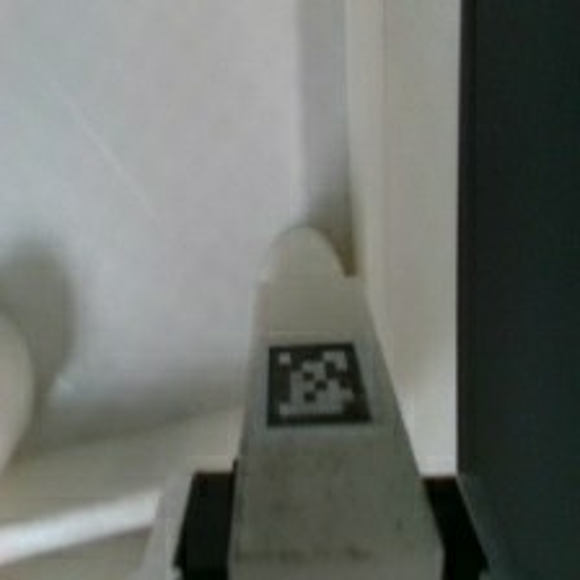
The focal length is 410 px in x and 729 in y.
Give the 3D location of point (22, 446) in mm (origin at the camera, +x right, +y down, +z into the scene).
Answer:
(-100, 33, 151)

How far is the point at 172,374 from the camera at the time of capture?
5.88 inches

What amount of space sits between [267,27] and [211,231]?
0.043 metres

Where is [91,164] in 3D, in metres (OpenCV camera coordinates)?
(-0.067, -0.023, 0.136)

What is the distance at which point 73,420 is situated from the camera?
150 millimetres

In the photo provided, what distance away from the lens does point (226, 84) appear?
0.439 ft

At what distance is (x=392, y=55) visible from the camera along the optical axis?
4.33 inches

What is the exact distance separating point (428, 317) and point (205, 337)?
0.077 metres

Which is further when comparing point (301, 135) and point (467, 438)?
point (467, 438)

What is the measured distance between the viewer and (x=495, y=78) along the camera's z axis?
5.52 inches

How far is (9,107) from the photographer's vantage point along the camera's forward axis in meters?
0.132

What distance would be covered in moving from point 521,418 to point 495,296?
1.28 inches

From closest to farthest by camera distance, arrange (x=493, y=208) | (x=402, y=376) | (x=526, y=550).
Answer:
(x=402, y=376), (x=493, y=208), (x=526, y=550)

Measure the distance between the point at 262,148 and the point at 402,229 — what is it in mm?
49

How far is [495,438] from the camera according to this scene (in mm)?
164

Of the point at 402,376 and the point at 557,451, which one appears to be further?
the point at 557,451

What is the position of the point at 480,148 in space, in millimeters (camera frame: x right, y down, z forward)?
(65, -27, 144)

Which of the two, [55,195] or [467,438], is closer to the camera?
[55,195]

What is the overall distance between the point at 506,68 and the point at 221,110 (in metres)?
0.097

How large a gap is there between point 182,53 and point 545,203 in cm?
13.0

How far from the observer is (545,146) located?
5.71 inches

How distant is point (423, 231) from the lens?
119mm

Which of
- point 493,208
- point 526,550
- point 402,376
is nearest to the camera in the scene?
point 402,376
